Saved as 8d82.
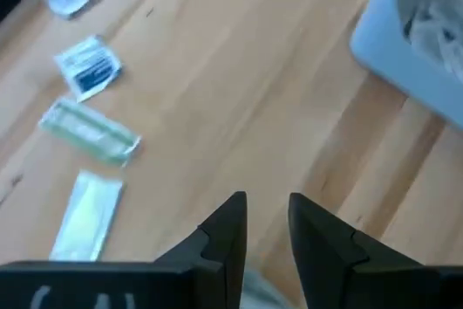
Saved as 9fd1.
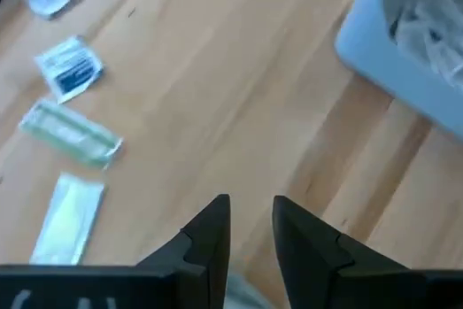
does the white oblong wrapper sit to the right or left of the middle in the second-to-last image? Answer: Left
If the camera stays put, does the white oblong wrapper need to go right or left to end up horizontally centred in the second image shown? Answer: Right
